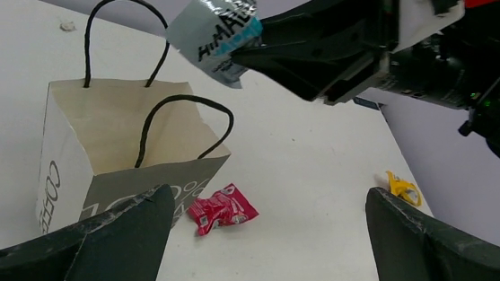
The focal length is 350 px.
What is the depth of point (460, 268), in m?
0.071
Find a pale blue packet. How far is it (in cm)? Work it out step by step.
Location: (220, 22)
Edges: (196, 65), (256, 0)
Apparent size = √((256 − 196)² + (65 − 0)²) = 88 px
Real size ≈ 7.2 cm
Distance from the camera = focal length × real size / apparent size = 350 × 7.2 / 88 = 28.6 cm
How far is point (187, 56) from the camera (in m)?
0.265
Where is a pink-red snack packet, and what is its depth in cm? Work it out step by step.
Location: (228, 208)
Edges: (214, 194), (228, 226)
Apparent size = √((228 − 214)² + (226 − 194)²) = 35 px
Real size ≈ 5.5 cm
Distance from the camera = focal length × real size / apparent size = 350 × 5.5 / 35 = 55.0 cm
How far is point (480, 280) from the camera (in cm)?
6.3
